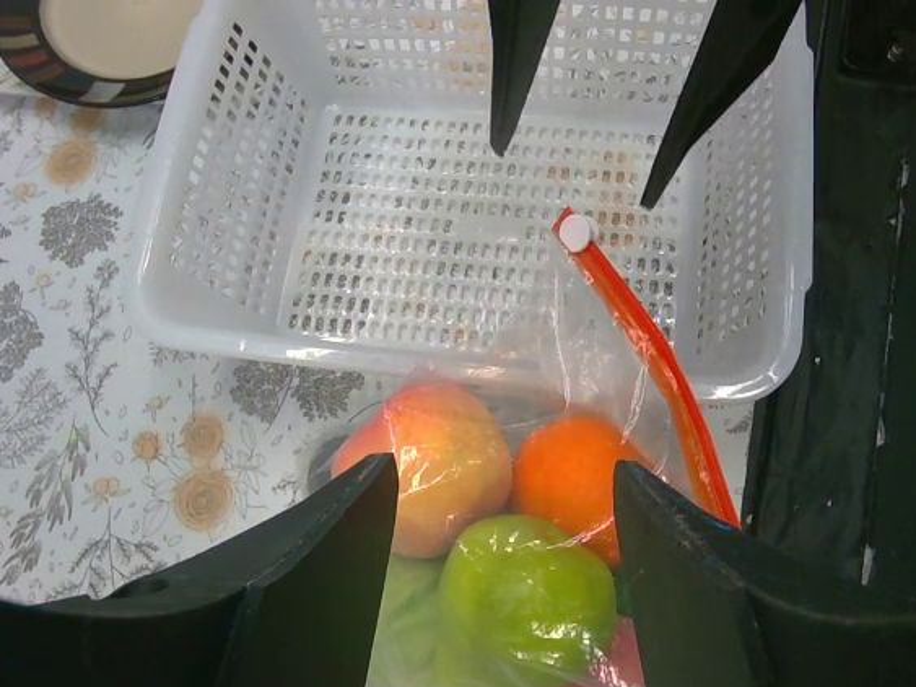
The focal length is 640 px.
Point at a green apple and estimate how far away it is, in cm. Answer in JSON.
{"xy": [526, 595], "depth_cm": 24.1}
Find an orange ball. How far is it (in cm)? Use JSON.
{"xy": [565, 463], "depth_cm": 29.3}
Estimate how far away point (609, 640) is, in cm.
23.0
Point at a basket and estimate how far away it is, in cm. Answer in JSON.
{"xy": [334, 220], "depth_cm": 44.9}
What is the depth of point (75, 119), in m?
0.489
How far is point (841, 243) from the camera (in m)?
0.424
